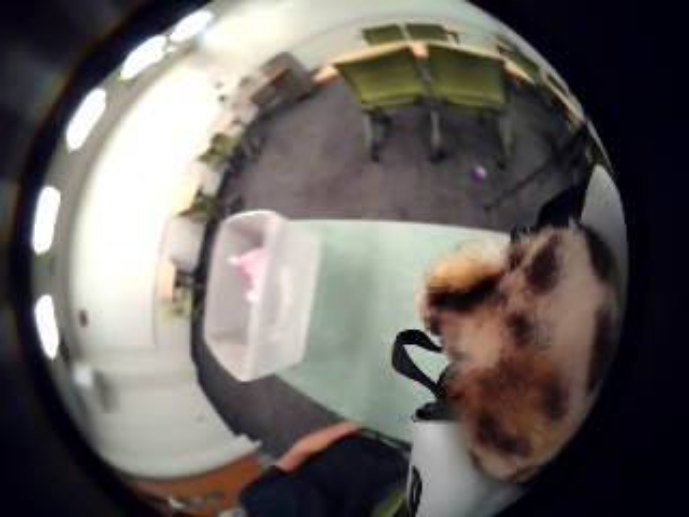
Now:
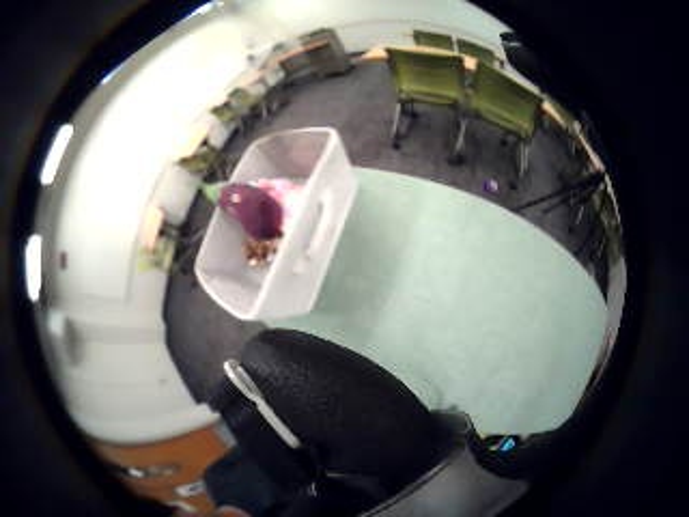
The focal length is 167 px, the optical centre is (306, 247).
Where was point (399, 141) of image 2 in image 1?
[377, 152]
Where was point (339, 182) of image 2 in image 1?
[293, 254]
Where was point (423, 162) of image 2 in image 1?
[405, 168]
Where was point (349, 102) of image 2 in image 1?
[323, 123]
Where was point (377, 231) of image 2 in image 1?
[344, 284]
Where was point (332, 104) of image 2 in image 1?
[308, 129]
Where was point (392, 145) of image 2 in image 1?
[372, 159]
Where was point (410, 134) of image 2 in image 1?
[387, 141]
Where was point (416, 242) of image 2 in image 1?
[382, 289]
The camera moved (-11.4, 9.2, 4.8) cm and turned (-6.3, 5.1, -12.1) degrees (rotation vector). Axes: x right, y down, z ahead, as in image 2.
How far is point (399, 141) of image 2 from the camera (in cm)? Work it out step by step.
Same point in image 1: (377, 152)
Lens distortion: too large to triangulate
Depth by eye ≈ 114.4 cm
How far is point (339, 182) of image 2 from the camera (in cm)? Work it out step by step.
Same point in image 1: (293, 254)
Lens distortion: small
Without the rotation = (293, 254) rotated by (6.3, -5.1, 12.1) degrees = (279, 231)
Shift in x = 279 - 339 = -60 px
Pixels from centre = 279 - 306 = -27 px
Depth = (focal length · move right - pixels from centre · move ahead) / shift = (167 · (-11.4) - (-27) · 4.8) / (-60) = (-1903.8 - (-129.6)) / (-60) = -1774.2 / (-60) = 29.6 cm
